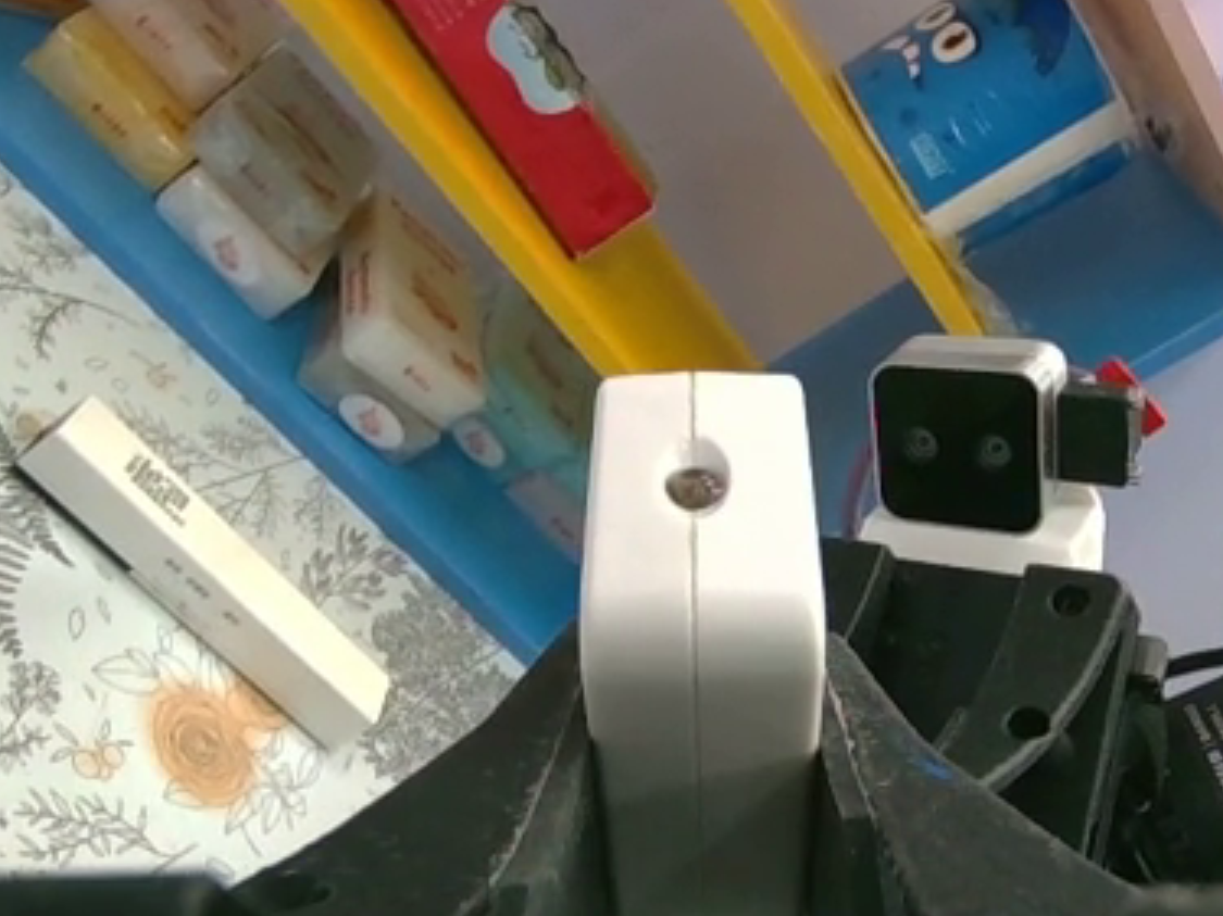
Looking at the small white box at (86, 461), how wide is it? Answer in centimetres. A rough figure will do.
I'd say 3 centimetres.
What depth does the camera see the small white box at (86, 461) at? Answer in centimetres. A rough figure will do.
Around 41 centimetres.
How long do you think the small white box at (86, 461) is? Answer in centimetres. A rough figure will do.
Looks like 15 centimetres.
